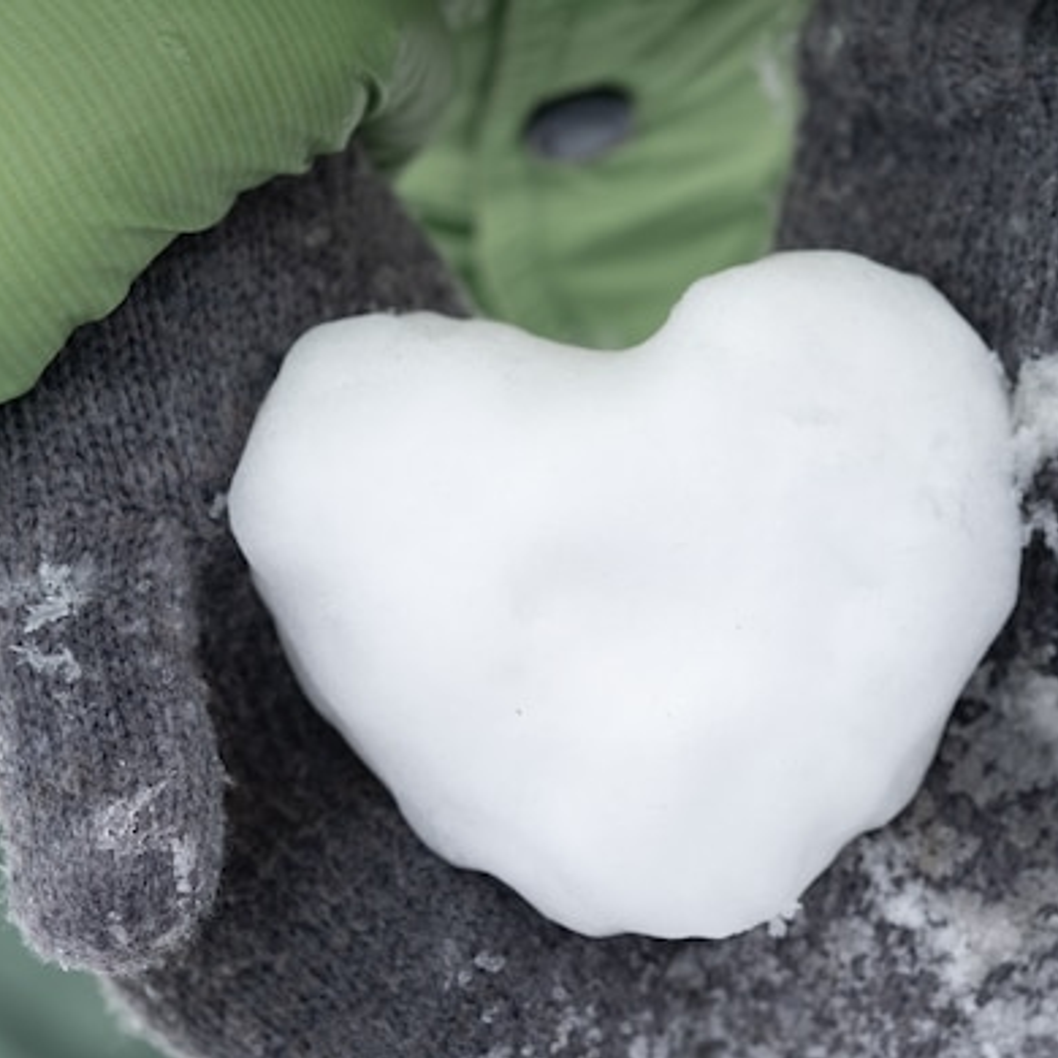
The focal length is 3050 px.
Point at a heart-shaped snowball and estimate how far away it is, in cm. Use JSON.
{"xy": [644, 579], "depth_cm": 46.9}
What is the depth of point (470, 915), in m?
0.494
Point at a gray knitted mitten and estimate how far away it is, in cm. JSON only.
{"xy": [139, 565], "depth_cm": 46.8}
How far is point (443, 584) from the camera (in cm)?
47.0
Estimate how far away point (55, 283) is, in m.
0.455
